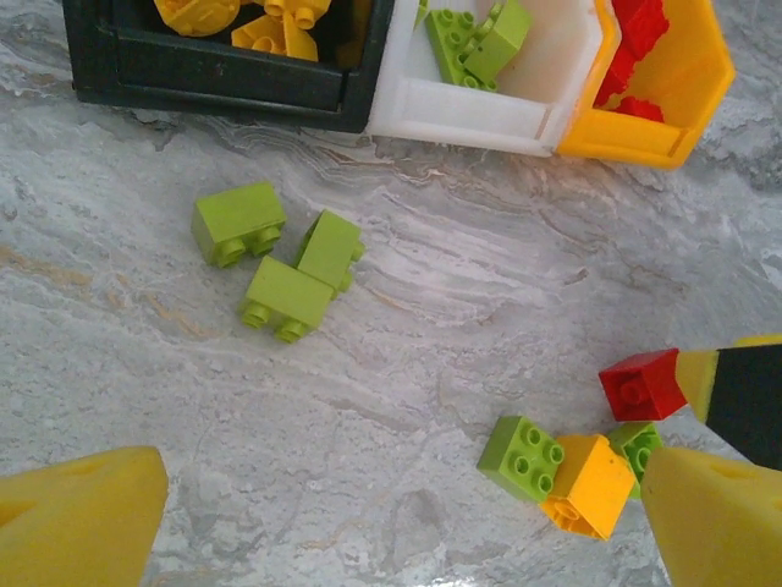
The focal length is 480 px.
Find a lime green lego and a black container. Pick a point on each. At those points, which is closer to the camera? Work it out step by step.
Lime green lego: pixel (522, 457), depth ≈ 23.1 cm
Black container: pixel (131, 61), depth ≈ 18.1 cm
Compare the depths: 18.1 < 23.1
Closer: black container
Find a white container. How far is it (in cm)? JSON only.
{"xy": [522, 119], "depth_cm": 26.6}
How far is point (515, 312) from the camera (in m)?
0.28
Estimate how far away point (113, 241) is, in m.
0.20
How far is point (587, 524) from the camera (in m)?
0.24
